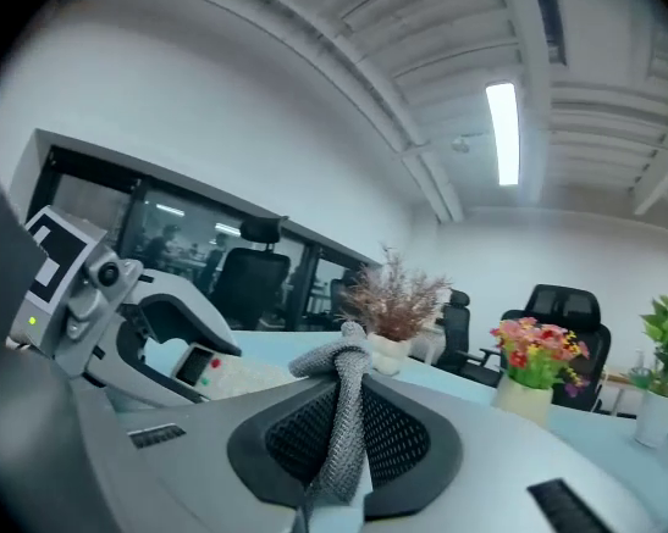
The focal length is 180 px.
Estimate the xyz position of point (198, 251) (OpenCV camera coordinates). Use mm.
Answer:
(-1235, -151, 1508)

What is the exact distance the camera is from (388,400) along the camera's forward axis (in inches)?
2.73

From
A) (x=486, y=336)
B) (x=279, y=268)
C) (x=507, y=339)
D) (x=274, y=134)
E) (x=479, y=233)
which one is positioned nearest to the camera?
(x=507, y=339)

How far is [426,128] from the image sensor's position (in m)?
2.005

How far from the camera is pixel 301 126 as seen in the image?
5.621ft

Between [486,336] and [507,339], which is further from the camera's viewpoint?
[486,336]

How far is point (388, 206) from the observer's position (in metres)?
2.806

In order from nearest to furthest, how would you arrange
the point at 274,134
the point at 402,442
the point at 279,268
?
1. the point at 402,442
2. the point at 279,268
3. the point at 274,134

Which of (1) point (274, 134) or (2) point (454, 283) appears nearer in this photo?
(1) point (274, 134)

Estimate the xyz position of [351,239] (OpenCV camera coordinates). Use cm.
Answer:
(21.7, -34.8, 236.6)

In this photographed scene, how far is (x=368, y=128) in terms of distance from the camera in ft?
7.372

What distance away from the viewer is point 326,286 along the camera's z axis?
2523mm

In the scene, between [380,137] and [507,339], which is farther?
[380,137]

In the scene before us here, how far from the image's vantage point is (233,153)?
54.23 inches

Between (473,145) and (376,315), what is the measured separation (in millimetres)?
2918

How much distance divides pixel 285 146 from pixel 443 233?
2842 mm

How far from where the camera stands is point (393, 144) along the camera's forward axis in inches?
71.75

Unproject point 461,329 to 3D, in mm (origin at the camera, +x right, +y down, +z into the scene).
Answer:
(1329, 653, 1610)

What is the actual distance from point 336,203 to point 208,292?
1662mm

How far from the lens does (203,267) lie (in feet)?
5.079

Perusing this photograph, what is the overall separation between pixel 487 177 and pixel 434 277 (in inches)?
75.17

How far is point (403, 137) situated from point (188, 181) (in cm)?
212.8

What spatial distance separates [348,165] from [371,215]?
2.476 ft
